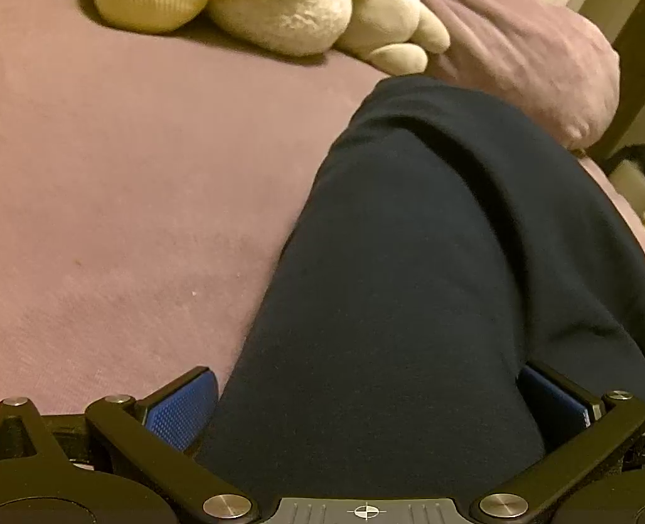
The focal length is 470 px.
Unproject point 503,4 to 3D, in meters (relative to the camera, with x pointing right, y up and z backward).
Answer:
(0.300, 0.445, -0.675)

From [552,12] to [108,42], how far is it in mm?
720

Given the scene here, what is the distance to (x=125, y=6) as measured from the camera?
400 mm

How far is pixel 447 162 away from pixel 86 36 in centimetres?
37.2

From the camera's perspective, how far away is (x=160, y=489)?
68 mm

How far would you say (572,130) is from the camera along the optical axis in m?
0.683

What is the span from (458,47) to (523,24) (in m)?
0.136

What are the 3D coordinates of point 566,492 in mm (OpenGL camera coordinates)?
(38, -37, -61)

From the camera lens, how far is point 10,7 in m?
0.355

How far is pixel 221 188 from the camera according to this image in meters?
0.264

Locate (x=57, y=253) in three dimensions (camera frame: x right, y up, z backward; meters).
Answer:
(-0.115, 0.003, -0.180)

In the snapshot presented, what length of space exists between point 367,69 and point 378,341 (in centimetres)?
53.1

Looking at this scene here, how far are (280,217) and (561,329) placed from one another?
164mm

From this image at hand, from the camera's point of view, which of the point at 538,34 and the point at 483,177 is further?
the point at 538,34

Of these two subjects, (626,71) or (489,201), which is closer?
(489,201)

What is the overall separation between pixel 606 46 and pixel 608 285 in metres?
0.751

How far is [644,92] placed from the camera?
2.473m

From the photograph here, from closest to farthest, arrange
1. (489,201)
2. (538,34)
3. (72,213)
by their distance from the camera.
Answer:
(489,201)
(72,213)
(538,34)

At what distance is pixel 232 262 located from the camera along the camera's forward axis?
22.1 centimetres

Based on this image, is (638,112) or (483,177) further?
(638,112)

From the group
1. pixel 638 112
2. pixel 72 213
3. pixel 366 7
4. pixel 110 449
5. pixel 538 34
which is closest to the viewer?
pixel 110 449

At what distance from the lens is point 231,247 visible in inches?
9.01

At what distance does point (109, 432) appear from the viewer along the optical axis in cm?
8.3
